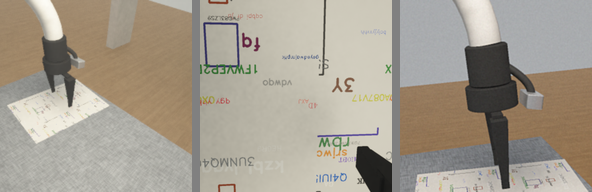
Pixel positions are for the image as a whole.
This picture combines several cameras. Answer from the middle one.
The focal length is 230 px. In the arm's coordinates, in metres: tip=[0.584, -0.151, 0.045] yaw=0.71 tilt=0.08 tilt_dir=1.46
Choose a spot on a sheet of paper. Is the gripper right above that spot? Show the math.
Sheet of paper: pixel (266, 90)
Going straight down, the gripper lands at: (264, 137)
Offset right in the picture ≈ 0.001 m
Offset up in the picture ≈ 0.032 m
Picture right, in the arm's axes = (cos(yaw), sin(yaw)) = (cos(0.71), sin(0.71)) = (0.758, 0.652)
Picture up, in the arm's axes = (-sin(yaw), cos(yaw)) = (-0.652, 0.758)
Move = offset right × picture right + offset up × picture up = 0.001 × (0.758, 0.652) + 0.032 × (-0.652, 0.758) = (-0.020, 0.025) m
Target = tip + move = (0.584, -0.151) + (-0.020, 0.025) = (0.564, -0.126) m
Length of the move = √((-0.020)² + 0.025²) = 0.032 m
Lined up (within 0.02 m)? 0.032 ≥ 0.02, so no
